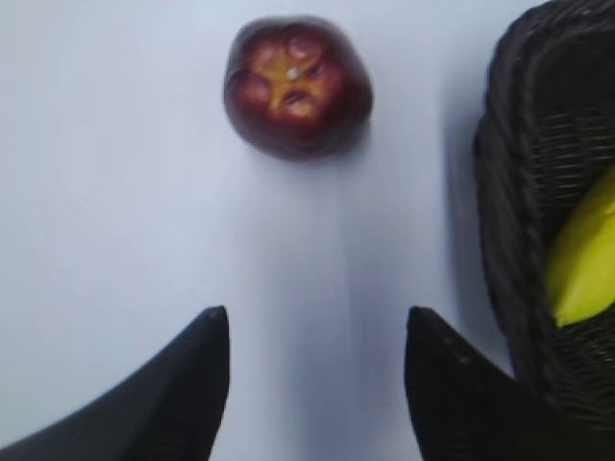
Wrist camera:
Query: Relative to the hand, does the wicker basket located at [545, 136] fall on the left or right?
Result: right
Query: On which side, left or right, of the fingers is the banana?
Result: right
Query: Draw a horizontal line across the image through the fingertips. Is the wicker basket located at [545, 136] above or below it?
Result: above
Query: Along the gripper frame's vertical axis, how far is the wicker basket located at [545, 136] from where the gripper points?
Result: up 2.3 cm
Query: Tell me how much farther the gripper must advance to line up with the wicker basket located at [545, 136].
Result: 15.6 cm
